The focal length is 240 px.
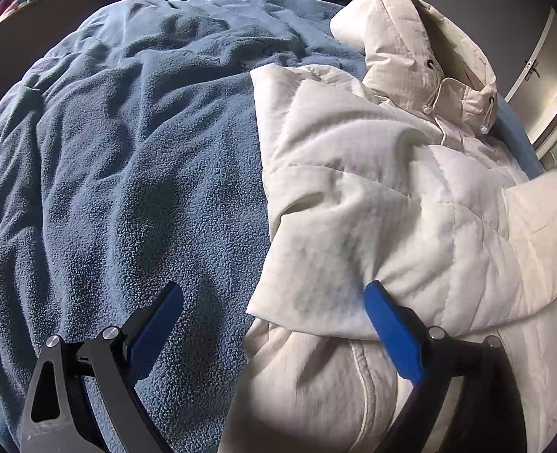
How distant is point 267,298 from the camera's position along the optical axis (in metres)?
0.111

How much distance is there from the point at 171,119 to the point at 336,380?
0.235m

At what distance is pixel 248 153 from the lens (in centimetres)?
18.3

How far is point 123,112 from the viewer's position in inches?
7.38

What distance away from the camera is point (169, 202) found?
5.94 inches

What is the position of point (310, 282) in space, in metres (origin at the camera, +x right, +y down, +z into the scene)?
(0.015, 0.026, 0.108)

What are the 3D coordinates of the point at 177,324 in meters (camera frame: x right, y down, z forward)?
(-0.054, 0.054, 0.111)

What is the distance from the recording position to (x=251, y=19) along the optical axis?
31.1cm

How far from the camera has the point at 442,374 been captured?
47mm

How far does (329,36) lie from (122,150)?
0.392m

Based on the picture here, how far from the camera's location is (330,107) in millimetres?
157

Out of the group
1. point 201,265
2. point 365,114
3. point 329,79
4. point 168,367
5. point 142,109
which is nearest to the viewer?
point 168,367

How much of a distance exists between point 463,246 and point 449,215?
0.076ft

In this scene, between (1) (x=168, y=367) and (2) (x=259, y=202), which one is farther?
(2) (x=259, y=202)

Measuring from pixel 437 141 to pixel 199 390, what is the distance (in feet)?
1.118

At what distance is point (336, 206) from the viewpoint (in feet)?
0.380

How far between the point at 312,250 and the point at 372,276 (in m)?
0.034

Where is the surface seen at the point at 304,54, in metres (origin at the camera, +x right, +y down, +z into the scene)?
(0.043, -0.268, 0.295)

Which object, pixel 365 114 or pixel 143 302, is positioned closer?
pixel 143 302

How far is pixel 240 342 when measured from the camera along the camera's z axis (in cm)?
12.0

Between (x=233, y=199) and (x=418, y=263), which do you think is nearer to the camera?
(x=418, y=263)

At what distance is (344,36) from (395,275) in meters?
0.397

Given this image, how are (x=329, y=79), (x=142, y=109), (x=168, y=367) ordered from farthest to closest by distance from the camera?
1. (x=329, y=79)
2. (x=142, y=109)
3. (x=168, y=367)
